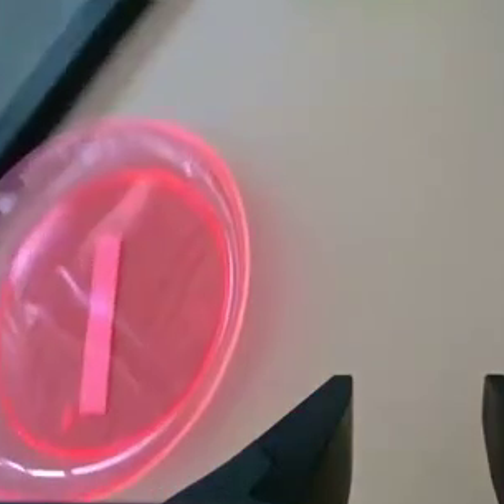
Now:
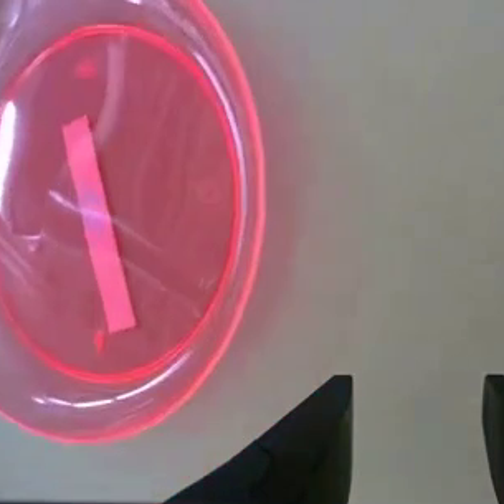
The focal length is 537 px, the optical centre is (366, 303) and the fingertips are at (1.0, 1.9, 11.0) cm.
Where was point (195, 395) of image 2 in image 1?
[146, 477]
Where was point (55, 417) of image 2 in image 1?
[7, 479]
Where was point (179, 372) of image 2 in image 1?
[134, 456]
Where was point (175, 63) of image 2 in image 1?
[194, 204]
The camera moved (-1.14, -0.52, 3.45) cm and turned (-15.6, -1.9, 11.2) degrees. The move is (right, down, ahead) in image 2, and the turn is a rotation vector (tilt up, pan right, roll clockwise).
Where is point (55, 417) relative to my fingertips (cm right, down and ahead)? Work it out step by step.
In image 1: (7, 479)
Lens distortion: small, but the parallax is too slight for a reliable depth
Depth by eye ≈ 17.8 cm
Right of the camera = (x − centre x) × depth / focal length = (55 − 366) × 17.8 / 537 = -10.3 cm
Down from the camera = (y − centre y) × depth / focal length = (417 − 303) × 17.8 / 537 = 3.8 cm
From the fingertips = (right, down, depth) − fingertips = (-10.3, 3.8, 17.8) − (1.0, 1.9, 11.0) = (-11.3, 1.9, 6.8) cm
Between the fingers? no
